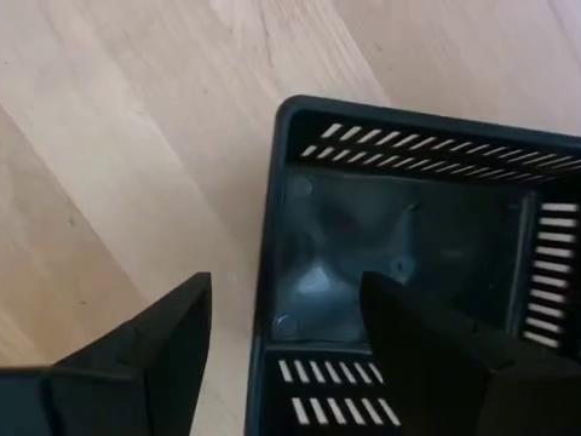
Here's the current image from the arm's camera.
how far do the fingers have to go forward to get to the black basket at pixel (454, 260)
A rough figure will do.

Around 68 mm.

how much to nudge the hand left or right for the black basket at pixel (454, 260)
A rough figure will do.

Right by 85 mm.

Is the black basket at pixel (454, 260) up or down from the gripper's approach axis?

Down.

